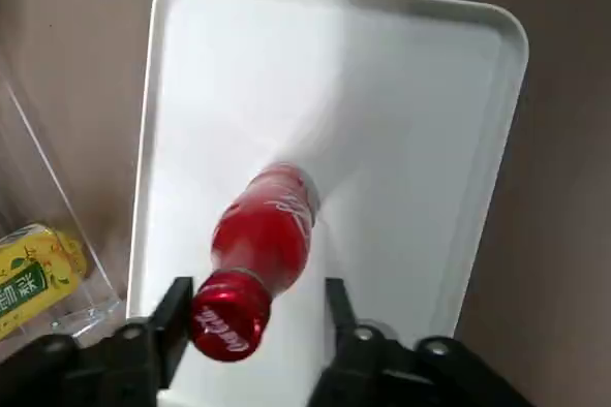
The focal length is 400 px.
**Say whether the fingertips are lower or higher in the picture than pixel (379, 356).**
Higher

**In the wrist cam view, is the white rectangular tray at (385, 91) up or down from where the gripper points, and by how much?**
Up by 8.8 cm

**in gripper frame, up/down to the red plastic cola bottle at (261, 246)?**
Up by 1.2 cm

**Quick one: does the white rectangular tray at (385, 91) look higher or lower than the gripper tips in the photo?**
Higher

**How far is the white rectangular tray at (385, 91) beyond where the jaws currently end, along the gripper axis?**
15.3 cm

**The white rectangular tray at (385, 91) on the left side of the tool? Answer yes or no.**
No

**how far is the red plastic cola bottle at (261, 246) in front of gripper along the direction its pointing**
2.6 cm

